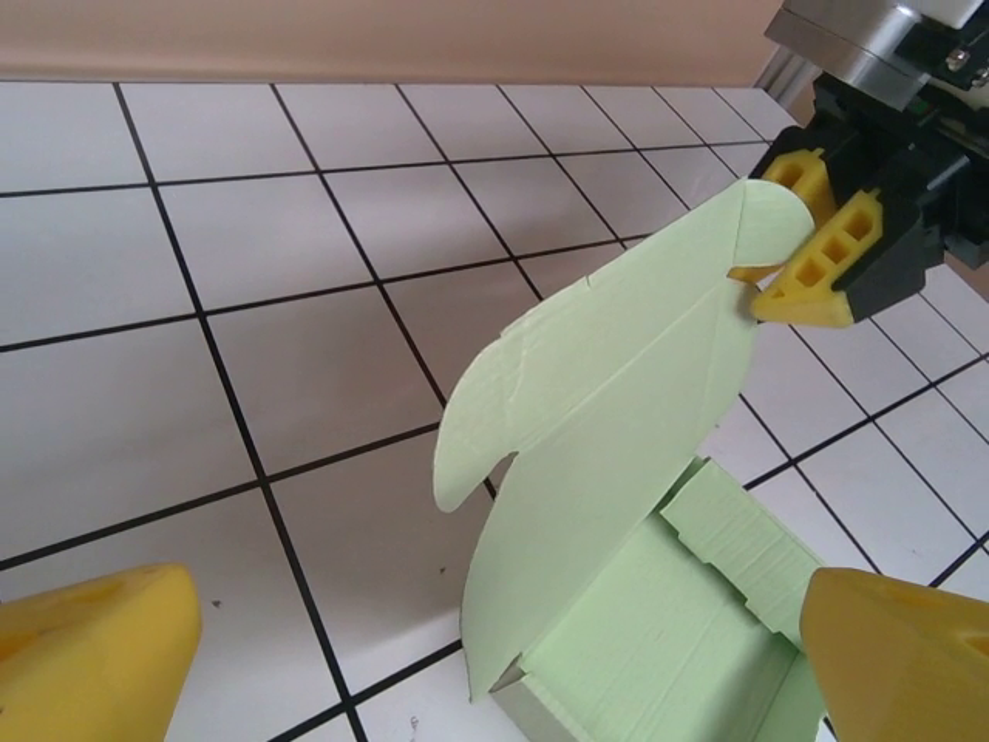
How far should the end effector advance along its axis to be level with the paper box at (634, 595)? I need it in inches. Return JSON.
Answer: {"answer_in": 5.9}
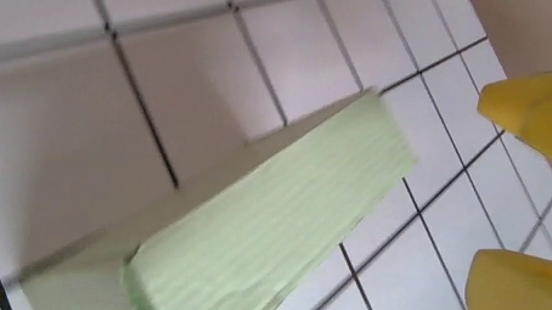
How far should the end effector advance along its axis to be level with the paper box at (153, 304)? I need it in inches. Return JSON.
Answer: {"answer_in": 0.9}
